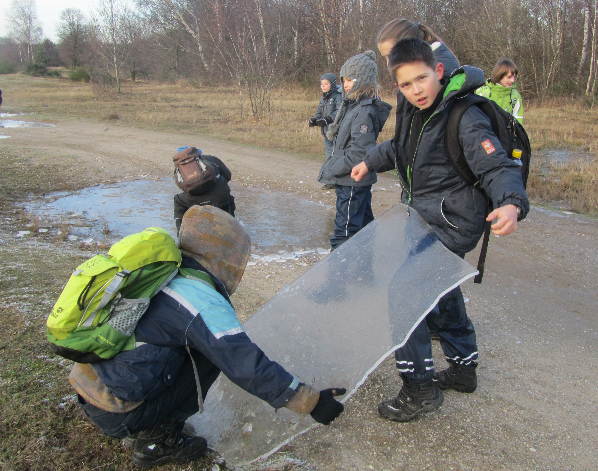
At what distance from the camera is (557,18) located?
18.0 m

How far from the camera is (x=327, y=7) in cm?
2375

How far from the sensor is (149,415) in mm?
1827

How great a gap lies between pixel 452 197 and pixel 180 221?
2.46 metres

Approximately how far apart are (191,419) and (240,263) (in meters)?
0.91

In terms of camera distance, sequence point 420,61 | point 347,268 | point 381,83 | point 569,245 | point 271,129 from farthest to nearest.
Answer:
point 381,83 > point 271,129 > point 569,245 > point 347,268 > point 420,61

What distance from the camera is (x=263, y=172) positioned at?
8.70 m

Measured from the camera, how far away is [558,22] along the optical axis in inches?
708

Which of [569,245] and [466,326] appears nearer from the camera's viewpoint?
[466,326]

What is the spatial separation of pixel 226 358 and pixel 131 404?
1.52ft

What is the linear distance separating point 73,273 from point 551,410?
2.41 metres

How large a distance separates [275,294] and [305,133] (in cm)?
1012

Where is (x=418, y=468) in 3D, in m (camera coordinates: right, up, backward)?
(0.52, -1.02, -1.97)

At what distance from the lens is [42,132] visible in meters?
13.5

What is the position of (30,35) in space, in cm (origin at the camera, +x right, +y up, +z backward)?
(-4099, 3049, -6869)

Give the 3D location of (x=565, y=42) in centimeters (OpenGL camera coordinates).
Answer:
(1113, 804, -1875)

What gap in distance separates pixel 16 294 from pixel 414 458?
3.14m

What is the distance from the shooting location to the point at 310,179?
809 cm

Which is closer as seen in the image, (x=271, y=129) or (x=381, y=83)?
(x=271, y=129)

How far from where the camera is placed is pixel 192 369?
1.95 meters

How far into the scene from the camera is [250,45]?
1656 cm

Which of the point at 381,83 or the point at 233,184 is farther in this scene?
the point at 381,83

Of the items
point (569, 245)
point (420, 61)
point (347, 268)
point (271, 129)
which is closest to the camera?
point (420, 61)
